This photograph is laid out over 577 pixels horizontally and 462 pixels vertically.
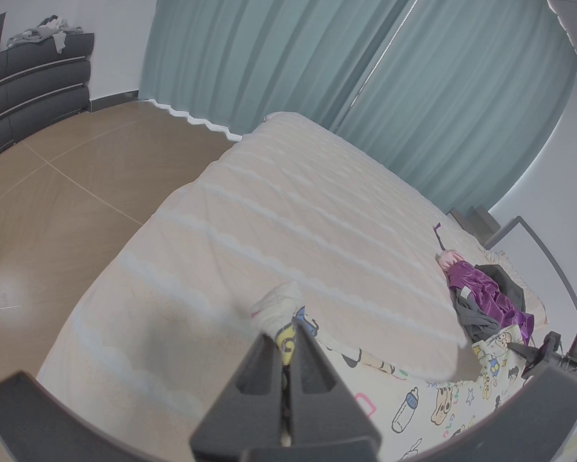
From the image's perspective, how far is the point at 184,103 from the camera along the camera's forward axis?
1.194 meters

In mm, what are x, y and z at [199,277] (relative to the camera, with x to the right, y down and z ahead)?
(-82, 44, 165)

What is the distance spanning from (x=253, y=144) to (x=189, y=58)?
1310mm

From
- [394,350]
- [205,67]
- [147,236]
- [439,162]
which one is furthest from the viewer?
[439,162]

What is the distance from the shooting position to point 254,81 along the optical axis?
105.8cm

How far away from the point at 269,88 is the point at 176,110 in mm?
797

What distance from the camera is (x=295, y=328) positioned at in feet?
0.249

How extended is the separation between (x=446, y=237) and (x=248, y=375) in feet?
3.075

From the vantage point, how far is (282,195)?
1.032 ft

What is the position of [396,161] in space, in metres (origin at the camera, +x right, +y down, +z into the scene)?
(0.801, -0.507, 1.243)

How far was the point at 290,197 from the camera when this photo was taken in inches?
12.68

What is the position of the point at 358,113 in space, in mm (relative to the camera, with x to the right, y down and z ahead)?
(463, -764, 1072)

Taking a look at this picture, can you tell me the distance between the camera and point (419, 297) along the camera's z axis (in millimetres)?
300

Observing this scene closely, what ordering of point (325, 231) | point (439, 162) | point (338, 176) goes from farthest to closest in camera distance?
point (439, 162) > point (338, 176) > point (325, 231)

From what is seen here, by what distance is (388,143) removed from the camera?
3.839 ft

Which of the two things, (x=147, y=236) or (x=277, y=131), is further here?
(x=277, y=131)

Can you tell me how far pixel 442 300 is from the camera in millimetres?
331

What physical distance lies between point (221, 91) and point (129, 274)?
1470 mm

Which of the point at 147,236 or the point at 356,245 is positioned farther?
the point at 356,245

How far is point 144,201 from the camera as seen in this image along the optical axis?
2.097 feet

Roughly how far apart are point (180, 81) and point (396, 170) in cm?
177.9

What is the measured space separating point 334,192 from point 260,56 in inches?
47.31

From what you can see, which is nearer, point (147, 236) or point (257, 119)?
point (147, 236)
